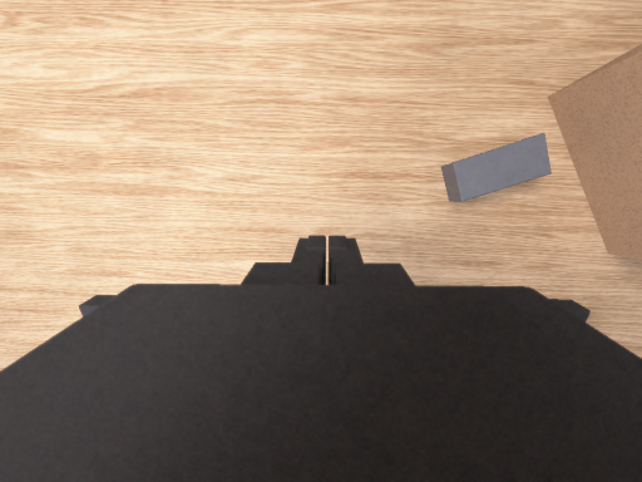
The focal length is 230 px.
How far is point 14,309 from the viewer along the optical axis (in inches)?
11.73

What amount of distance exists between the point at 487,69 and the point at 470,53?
2.2 cm

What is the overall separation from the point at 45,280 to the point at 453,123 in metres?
0.507

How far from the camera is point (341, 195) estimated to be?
25.2cm

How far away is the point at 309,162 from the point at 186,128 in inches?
5.37

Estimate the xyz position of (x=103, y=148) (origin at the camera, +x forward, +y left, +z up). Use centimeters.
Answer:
(25.6, 24.0, 10.2)

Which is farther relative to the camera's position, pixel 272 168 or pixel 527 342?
pixel 272 168

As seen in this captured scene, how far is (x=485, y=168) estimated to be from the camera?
0.706ft

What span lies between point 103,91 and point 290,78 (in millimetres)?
199

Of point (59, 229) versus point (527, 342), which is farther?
point (59, 229)

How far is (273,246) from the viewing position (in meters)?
0.266

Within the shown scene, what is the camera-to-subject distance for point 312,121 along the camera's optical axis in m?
0.241

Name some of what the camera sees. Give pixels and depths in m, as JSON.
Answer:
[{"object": "block", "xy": [497, 168], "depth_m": 0.215}]

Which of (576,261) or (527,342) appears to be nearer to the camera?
(527,342)

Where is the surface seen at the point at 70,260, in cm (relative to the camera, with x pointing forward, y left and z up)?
(28.2, 30.4, -2.4)

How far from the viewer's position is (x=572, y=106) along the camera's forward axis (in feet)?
0.689

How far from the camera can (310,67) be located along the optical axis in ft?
0.761

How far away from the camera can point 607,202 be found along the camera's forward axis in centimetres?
22.4
